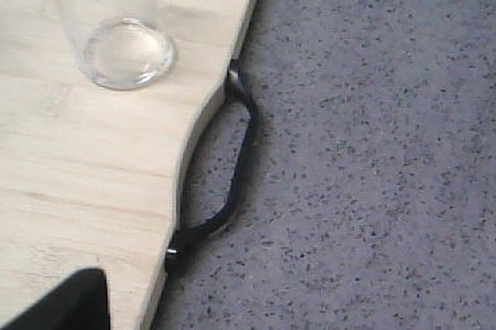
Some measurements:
Given the gripper's current pointing direction, how far ahead of the fingertips is the black handle near column 186, row 240? Answer in a sentence.
The gripper's remaining advance to be level with the black handle near column 186, row 240 is 136 mm.

Determine the left-right offset of the black handle near column 186, row 240 from the fingertips. Answer in a sentence.
The left-right offset of the black handle near column 186, row 240 with respect to the end effector is 54 mm left.

